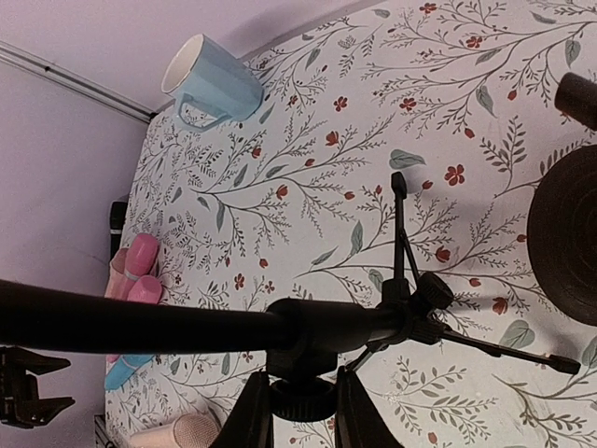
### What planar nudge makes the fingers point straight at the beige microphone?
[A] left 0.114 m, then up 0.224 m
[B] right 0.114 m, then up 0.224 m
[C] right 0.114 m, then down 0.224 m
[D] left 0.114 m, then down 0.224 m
D

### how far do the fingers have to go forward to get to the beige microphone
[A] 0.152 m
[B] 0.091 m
B

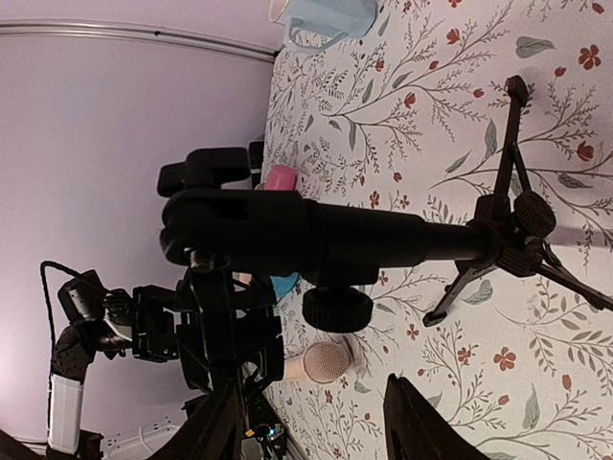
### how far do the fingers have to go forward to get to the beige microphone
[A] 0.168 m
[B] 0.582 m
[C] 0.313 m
A

